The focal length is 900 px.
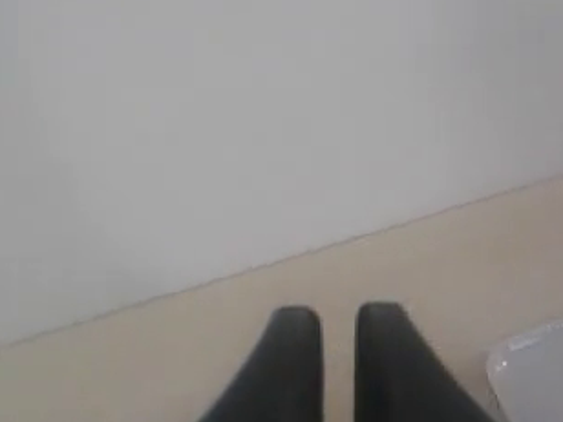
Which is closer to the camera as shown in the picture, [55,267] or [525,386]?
[525,386]

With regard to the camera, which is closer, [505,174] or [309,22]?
[309,22]

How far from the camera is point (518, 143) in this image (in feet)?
2.589

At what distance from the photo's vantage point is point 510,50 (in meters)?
0.735

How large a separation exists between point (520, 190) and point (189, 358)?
0.329 m

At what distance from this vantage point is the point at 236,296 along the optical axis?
2.637 feet

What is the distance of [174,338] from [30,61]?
0.852 ft

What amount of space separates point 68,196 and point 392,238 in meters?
0.283

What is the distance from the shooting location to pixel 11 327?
834 mm

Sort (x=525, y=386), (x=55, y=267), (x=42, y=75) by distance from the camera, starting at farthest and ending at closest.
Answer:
(x=55, y=267) → (x=42, y=75) → (x=525, y=386)

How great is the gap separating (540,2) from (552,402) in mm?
316

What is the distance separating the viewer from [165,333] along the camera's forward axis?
792 mm

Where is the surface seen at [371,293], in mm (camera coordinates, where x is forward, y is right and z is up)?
(761, 77, -69)

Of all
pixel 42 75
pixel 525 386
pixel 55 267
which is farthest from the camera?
pixel 55 267

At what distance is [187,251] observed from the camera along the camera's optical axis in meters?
0.811

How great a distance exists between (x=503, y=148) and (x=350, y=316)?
20.5 cm

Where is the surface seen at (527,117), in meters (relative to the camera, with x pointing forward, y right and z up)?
(0.774, 0.215, 0.082)

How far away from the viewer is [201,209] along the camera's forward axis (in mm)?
787

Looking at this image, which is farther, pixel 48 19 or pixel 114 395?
pixel 114 395

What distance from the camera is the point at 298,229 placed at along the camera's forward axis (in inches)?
32.00

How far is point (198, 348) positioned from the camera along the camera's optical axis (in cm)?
76.6

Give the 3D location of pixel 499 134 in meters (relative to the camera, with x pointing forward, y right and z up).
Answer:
(0.781, 0.192, 0.068)

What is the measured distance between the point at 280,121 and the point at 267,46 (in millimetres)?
69
